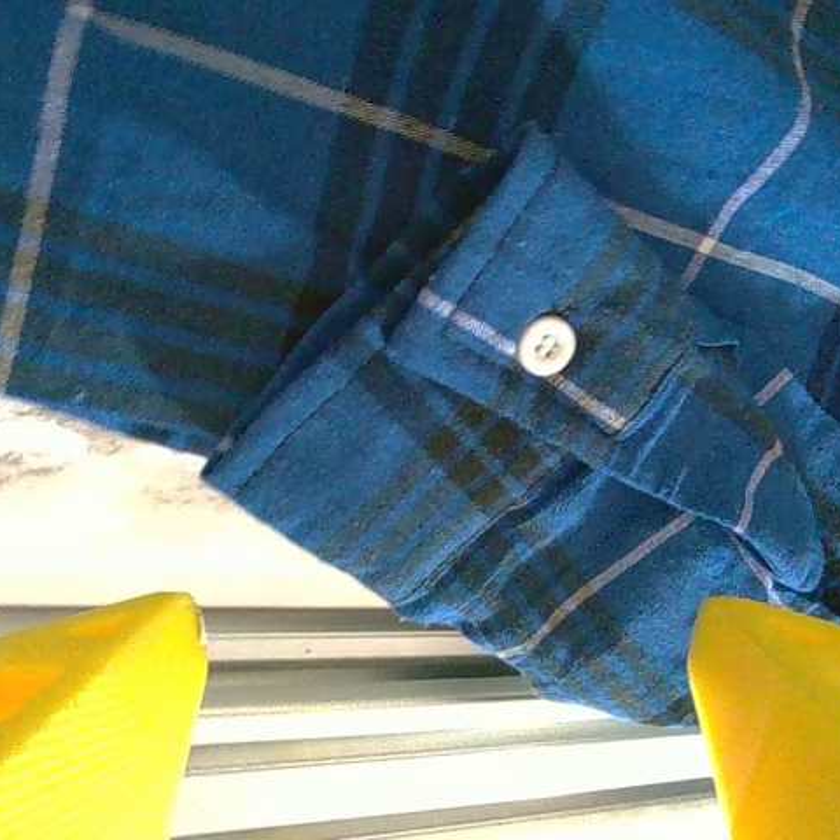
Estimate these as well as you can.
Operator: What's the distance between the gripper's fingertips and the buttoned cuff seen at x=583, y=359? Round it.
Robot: 7 cm
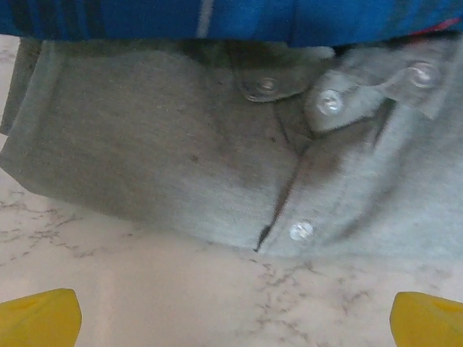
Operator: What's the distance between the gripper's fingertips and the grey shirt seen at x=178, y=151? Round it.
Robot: 8 cm
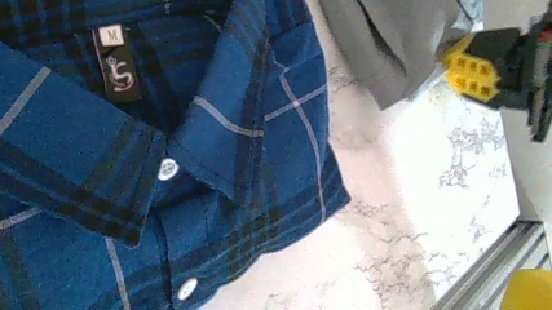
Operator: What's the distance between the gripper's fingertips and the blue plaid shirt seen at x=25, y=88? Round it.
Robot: 13 cm
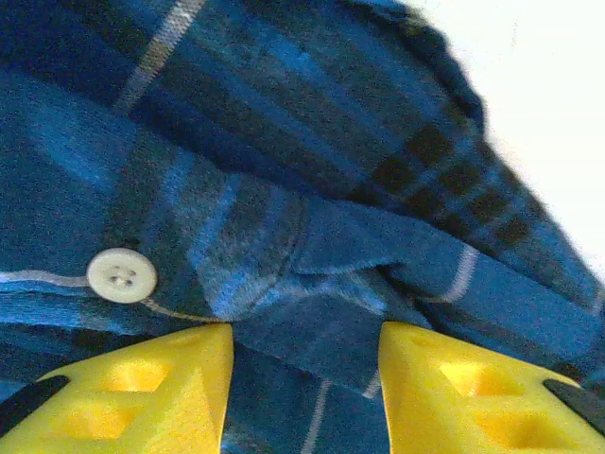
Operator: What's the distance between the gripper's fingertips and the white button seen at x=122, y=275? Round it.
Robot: 5 cm
